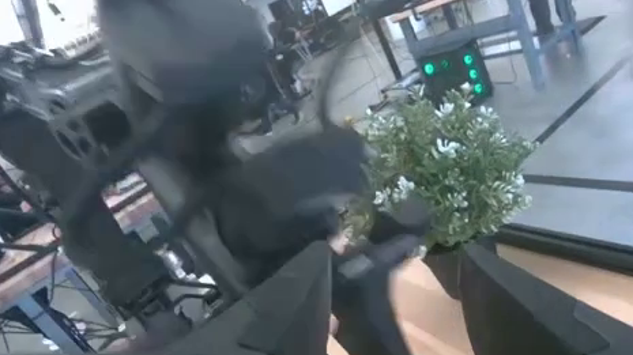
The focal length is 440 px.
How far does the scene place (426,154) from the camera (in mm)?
383

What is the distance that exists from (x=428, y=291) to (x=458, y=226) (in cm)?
16.6

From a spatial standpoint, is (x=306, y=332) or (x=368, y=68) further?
(x=368, y=68)

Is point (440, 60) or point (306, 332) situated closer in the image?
point (306, 332)

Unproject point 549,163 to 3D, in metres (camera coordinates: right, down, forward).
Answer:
(1.255, -0.075, 2.256)

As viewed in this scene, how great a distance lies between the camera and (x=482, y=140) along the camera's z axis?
15.18 inches

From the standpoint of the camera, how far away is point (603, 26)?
11.994 feet

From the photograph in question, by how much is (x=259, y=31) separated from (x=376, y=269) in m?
0.13

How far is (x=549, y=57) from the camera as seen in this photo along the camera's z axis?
3663 millimetres

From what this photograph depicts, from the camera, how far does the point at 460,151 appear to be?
378 millimetres

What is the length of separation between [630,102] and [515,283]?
9.650 ft

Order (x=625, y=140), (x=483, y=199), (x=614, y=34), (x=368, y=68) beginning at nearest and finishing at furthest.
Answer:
(x=483, y=199) < (x=625, y=140) < (x=614, y=34) < (x=368, y=68)

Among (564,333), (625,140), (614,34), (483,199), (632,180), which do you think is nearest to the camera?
(564,333)

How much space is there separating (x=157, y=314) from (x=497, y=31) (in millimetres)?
3454

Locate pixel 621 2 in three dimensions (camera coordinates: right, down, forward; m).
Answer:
(2.720, -1.571, 3.699)

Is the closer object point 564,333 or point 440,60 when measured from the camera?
point 564,333

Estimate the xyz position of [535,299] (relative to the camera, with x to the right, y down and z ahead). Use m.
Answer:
(0.037, 0.021, 0.071)

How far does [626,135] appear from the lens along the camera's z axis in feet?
6.92

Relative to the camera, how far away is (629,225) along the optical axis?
1.58 meters

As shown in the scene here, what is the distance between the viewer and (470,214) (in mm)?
369

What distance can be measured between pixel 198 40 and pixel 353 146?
0.267ft

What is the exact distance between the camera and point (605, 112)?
7.983 ft

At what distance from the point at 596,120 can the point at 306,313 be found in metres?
2.86
